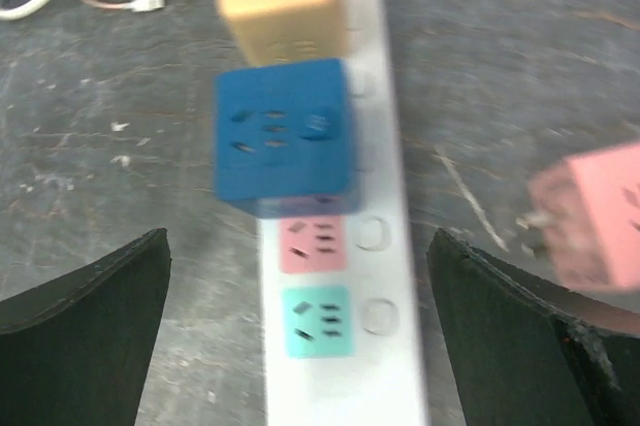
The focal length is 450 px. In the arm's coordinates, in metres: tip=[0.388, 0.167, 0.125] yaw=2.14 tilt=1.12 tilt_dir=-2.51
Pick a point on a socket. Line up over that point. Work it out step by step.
Socket: pixel (313, 234)
Where the gripper would land: (324, 257)
Offset right in the picture ≈ -0.006 m
Offset up in the picture ≈ 0.011 m
Picture right, in the arm's axes = (cos(yaw), sin(yaw)) = (cos(2.14), sin(2.14)) = (-0.539, 0.842)
Picture up, in the arm's axes = (-sin(yaw), cos(yaw)) = (-0.842, -0.539)
Move = offset right × picture right + offset up × picture up = -0.006 × (-0.539, 0.842) + 0.011 × (-0.842, -0.539) = (-0.006, -0.011) m
Goal = tip + move = (0.388, 0.167) + (-0.006, -0.011) = (0.382, 0.156) m
Length of the move = √((-0.006)² + (-0.011)²) = 0.013 m
Lined up before moving (within 0.02 m)? 0.013 < 0.02, so yes
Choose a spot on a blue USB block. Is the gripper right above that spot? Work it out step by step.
Blue USB block: pixel (285, 167)
Where the gripper would land: (324, 257)
Offset right in the picture ≈ -0.010 m
Offset up in the picture ≈ 0.031 m
Picture right, in the arm's axes = (cos(yaw), sin(yaw)) = (cos(2.14), sin(2.14)) = (-0.539, 0.842)
Picture up, in the arm's axes = (-sin(yaw), cos(yaw)) = (-0.842, -0.539)
Move = offset right × picture right + offset up × picture up = -0.010 × (-0.539, 0.842) + 0.031 × (-0.842, -0.539) = (-0.021, -0.025) m
Goal = tip + move = (0.388, 0.167) + (-0.021, -0.025) = (0.367, 0.142) m
Length of the move = √((-0.021)² + (-0.025)²) = 0.033 m
Lined up (within 0.02 m)? 0.033 ≥ 0.02, so no
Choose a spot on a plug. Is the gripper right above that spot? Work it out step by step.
Plug: pixel (638, 201)
Where the gripper would land: (324, 257)
Offset right in the picture ≈ 0.137 m
Offset up in the picture ≈ 0.018 m
Picture right, in the arm's axes = (cos(yaw), sin(yaw)) = (cos(2.14), sin(2.14)) = (-0.539, 0.842)
Picture up, in the arm's axes = (-sin(yaw), cos(yaw)) = (-0.842, -0.539)
Move = offset right × picture right + offset up × picture up = 0.137 × (-0.539, 0.842) + 0.018 × (-0.842, -0.539) = (-0.089, 0.106) m
Goal = tip + move = (0.388, 0.167) + (-0.089, 0.106) = (0.299, 0.273) m
Length of the move = √((-0.089)² + 0.106²) = 0.138 m
Lined up (within 0.02 m)? 0.138 ≥ 0.02, so no
